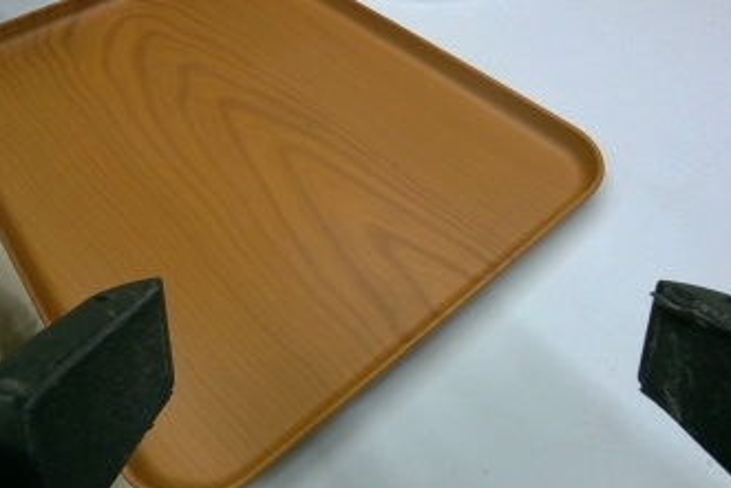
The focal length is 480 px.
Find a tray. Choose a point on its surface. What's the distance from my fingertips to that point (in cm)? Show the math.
Where the fingertips would meet: pixel (398, 301), depth ≈ 11.2 cm
Tray: pixel (250, 149), depth ≈ 27.5 cm
Ahead = object depth − fingertip depth = 27.5 − 11.2 = 16.3 cm
Right of the fingertips ≈ -7.2 cm
Down from the fingertips ≈ -7.6 cm
Total distance = √(ahead² + right² + down²) = √(16.3² + (-7.2)² + (-7.6)²) = 19.4 cm
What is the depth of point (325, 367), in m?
0.200
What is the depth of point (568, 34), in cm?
33.0
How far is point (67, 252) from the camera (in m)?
0.241
